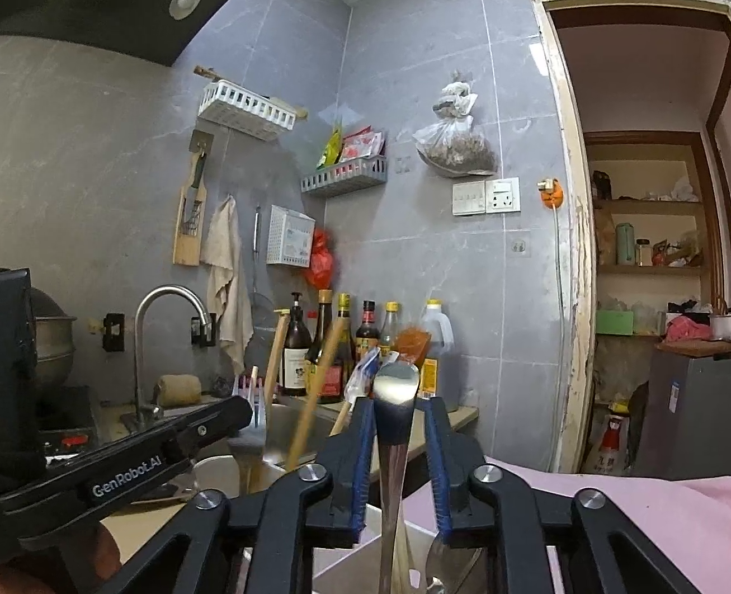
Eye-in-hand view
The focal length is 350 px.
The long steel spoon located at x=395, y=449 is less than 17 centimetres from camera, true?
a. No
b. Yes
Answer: b
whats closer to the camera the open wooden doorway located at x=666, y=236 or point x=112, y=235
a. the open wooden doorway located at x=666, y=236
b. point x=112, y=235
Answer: b
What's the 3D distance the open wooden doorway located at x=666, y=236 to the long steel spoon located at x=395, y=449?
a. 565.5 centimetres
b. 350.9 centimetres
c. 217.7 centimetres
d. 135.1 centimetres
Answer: c
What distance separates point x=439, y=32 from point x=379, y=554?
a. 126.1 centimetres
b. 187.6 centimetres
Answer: a
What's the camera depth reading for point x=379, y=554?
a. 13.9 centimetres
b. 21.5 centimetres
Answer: a
